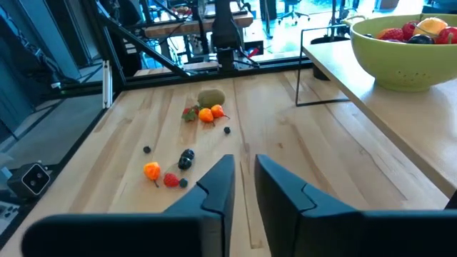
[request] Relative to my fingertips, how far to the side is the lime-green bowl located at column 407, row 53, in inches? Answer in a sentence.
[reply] Measured sideways from the fingers, the position of the lime-green bowl located at column 407, row 53 is 6.9 in to the right.
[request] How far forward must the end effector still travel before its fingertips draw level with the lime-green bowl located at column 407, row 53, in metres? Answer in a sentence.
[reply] Along the gripper's pointing direction, the lime-green bowl located at column 407, row 53 lies ahead of the fingertips by 0.155 m.
